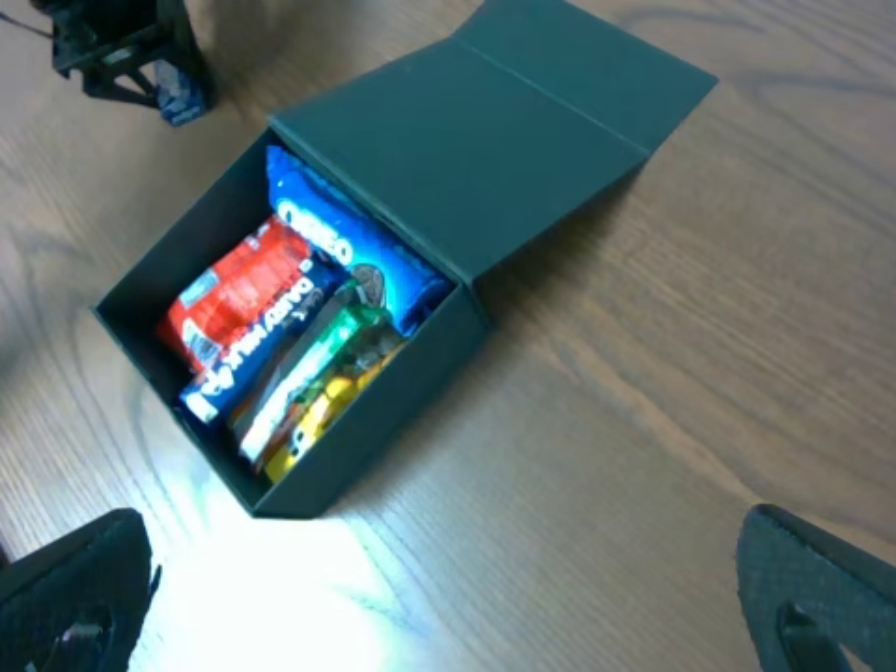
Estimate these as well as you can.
claw tip to the box near (480, 137) distance (metres)	0.373
sideways offset of the blue Oreo pack near (406, 288) from fingertips (metres; positive means right)	-0.019
the blue Oreo pack near (406, 288) distance from viewpoint (metres)	0.356
